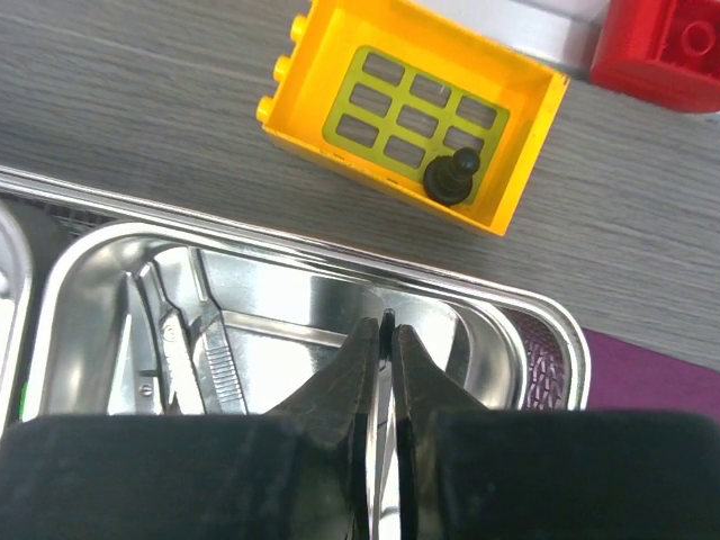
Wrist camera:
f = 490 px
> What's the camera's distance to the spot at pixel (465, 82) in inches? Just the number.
8.0
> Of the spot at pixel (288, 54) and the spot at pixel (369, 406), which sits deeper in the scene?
spot at pixel (288, 54)
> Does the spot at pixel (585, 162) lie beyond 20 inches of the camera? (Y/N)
N
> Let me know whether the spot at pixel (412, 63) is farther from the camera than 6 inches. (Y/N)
Y
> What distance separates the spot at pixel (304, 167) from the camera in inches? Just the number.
8.2
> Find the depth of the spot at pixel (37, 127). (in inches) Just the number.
8.1
